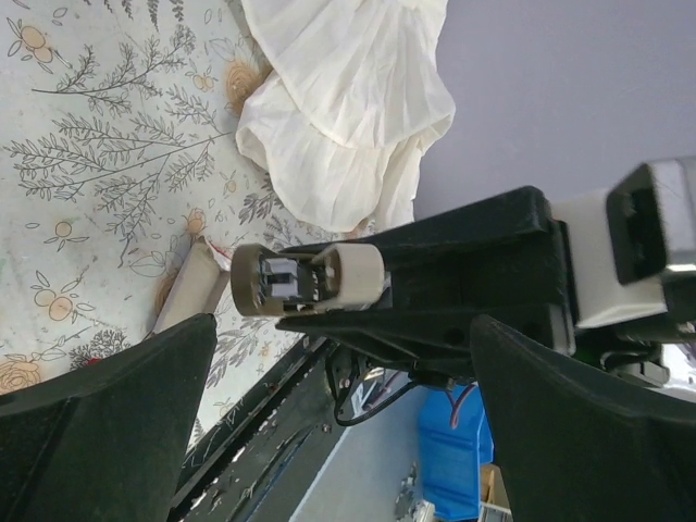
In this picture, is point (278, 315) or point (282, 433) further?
point (282, 433)

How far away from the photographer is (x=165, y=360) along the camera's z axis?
110 millimetres

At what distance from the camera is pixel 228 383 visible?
1.115 ft

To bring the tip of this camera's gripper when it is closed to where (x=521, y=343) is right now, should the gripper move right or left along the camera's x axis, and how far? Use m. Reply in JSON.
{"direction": "right", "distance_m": 0.048}

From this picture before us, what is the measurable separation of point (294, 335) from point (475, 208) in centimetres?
27.0

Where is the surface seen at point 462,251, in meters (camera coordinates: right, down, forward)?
(0.054, -0.007, 0.205)

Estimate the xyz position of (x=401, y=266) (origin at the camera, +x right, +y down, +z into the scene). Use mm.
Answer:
(29, 0, 243)

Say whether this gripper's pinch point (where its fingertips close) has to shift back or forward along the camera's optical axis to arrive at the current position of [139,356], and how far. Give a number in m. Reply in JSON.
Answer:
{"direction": "back", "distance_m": 0.049}

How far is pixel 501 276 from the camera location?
0.199 metres

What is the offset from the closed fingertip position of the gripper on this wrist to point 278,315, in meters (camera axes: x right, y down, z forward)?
(-0.025, 0.001, 0.023)

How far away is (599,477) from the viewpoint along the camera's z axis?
0.238ft

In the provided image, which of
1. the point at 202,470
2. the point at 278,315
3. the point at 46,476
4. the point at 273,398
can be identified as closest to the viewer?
the point at 46,476

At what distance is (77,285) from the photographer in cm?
22.9

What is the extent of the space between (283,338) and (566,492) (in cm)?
33.9

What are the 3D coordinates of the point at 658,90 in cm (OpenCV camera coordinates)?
(42.1, -24.0, 57.0)

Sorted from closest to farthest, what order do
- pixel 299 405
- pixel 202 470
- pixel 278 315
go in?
pixel 278 315
pixel 202 470
pixel 299 405

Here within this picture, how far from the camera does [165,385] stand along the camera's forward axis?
11.0 centimetres

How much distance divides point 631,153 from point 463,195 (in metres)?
0.253

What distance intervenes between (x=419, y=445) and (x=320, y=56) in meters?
0.694

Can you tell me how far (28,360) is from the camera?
209mm

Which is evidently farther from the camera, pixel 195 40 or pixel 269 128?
pixel 269 128

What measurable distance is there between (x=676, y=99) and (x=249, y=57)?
1.881 feet

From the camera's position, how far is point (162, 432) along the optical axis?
4.25 inches

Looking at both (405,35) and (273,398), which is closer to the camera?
(273,398)

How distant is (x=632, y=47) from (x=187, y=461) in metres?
0.712

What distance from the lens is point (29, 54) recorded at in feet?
0.666

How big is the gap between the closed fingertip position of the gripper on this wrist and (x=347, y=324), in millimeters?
44
